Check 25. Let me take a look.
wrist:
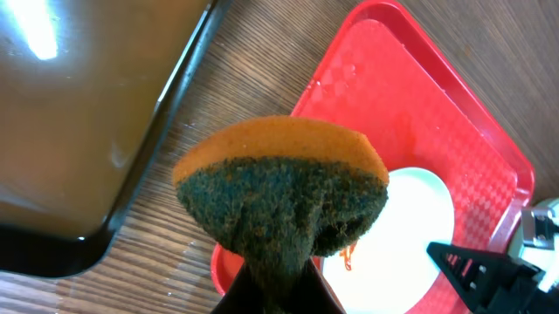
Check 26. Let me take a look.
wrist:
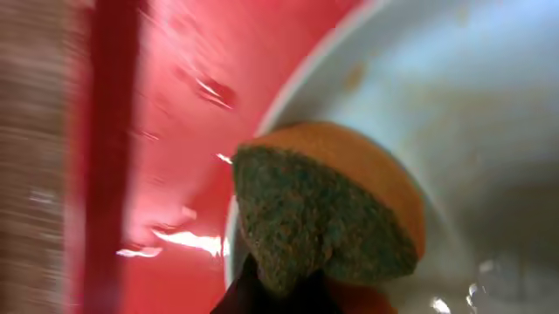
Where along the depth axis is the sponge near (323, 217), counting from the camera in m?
About 0.071 metres.

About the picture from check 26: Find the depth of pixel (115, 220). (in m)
About 0.118 metres.

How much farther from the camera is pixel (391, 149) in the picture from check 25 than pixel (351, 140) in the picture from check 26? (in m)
0.212 metres.

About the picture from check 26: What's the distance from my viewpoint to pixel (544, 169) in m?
About 0.081 metres.

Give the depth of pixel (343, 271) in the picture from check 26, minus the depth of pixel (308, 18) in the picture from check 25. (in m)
-0.150 metres.

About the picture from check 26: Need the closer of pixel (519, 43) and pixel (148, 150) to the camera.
Pixel (519, 43).

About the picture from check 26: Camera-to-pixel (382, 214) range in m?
About 0.074 metres.

